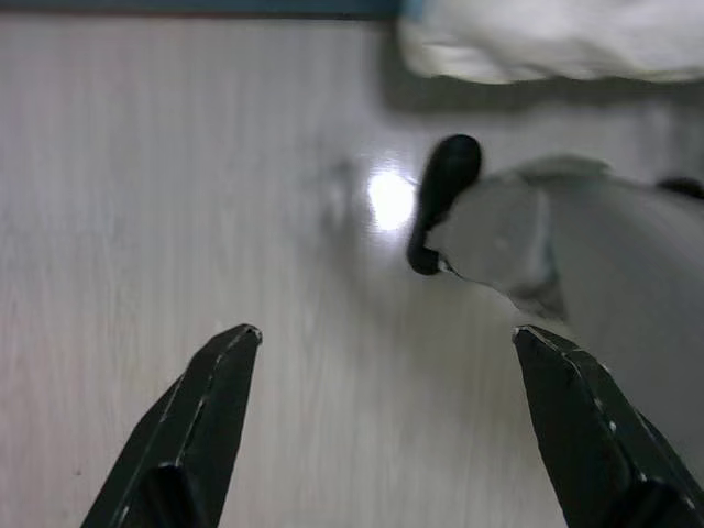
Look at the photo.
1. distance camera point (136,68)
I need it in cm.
Around 57.3 cm.
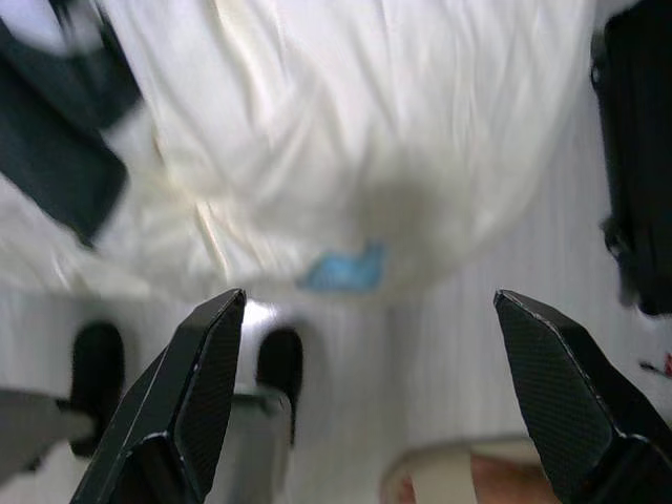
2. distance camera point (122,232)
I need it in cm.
Around 24.7 cm.
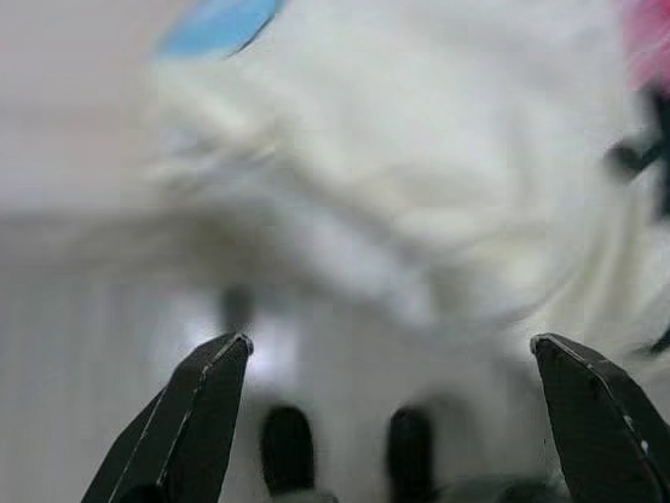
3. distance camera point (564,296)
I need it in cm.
Around 26.7 cm.
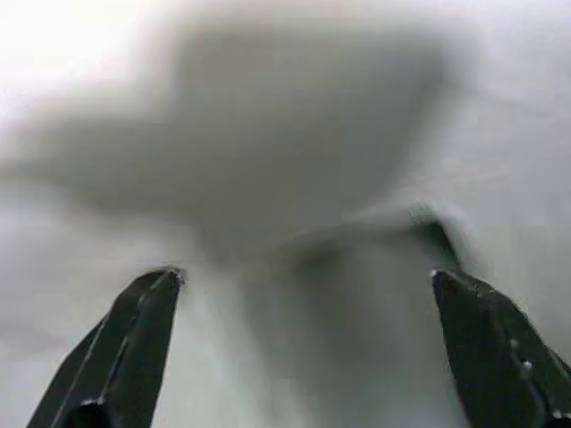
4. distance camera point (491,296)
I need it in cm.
Around 9.3 cm.
